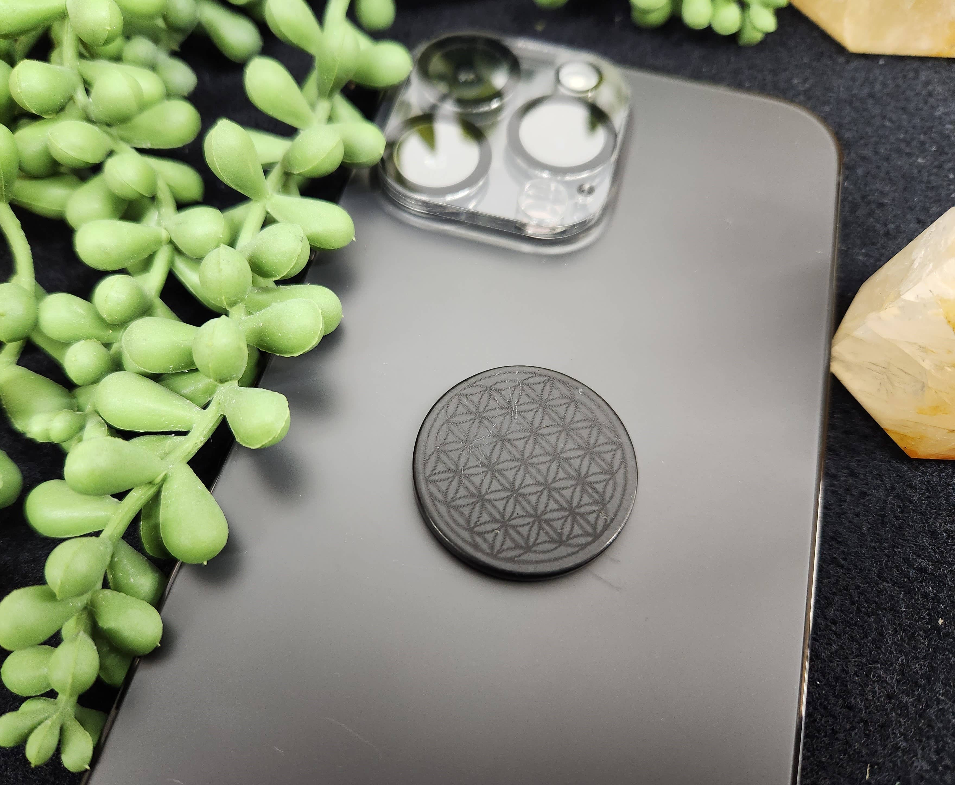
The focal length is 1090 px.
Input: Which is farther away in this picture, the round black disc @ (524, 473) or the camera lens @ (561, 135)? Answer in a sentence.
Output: Between the camera lens @ (561, 135) and the round black disc @ (524, 473), the one that lies farther from the camera is the camera lens.
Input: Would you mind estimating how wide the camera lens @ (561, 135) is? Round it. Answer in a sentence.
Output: The span of the camera lens @ (561, 135) from edge to edge is 2cm.
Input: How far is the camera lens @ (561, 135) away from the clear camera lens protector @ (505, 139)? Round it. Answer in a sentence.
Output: The real-world distance between the camera lens @ (561, 135) and the clear camera lens protector @ (505, 139) is approximately 1cm.
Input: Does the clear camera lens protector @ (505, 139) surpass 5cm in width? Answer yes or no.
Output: no
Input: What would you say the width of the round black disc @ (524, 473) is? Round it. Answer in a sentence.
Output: The width across the round black disc @ (524, 473) works out to 3cm.
